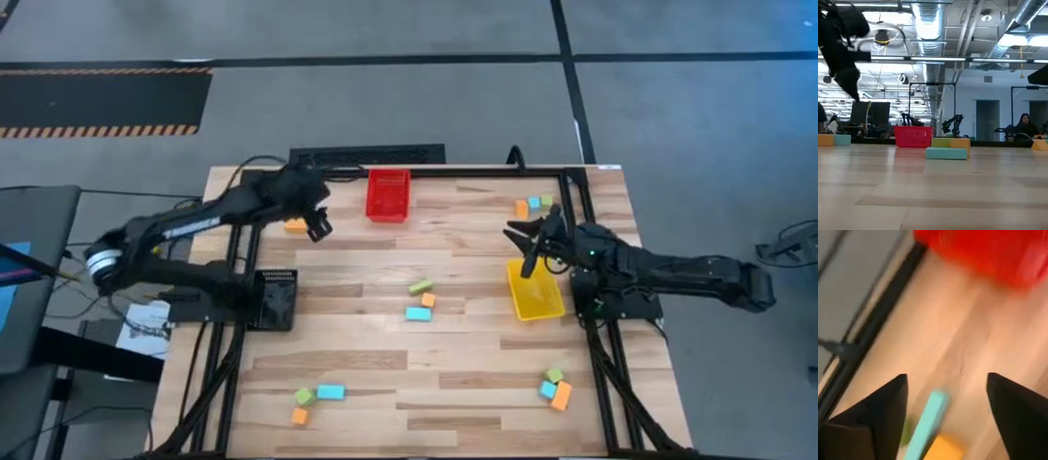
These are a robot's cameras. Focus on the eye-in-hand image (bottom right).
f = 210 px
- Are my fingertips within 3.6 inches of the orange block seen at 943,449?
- no
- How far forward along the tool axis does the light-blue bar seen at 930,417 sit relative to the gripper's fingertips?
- roughly 3.0 inches
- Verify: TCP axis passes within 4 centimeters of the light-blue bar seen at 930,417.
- no
